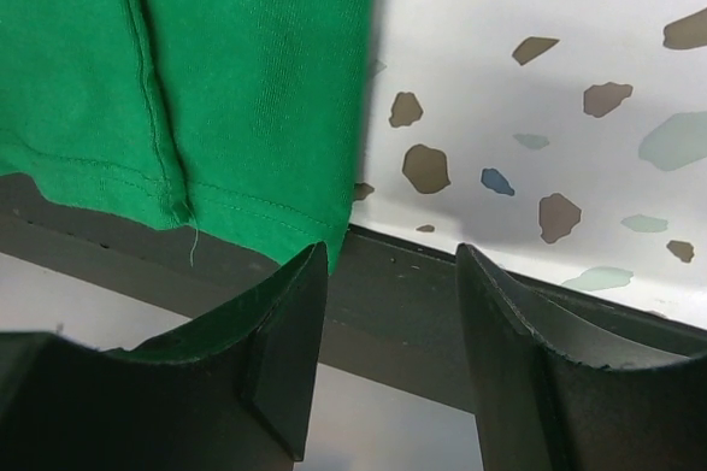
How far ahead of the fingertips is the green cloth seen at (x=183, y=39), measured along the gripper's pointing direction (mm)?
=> Approx. 28 mm.
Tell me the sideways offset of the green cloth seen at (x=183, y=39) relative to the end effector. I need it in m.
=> About 0.054 m to the left, I think.
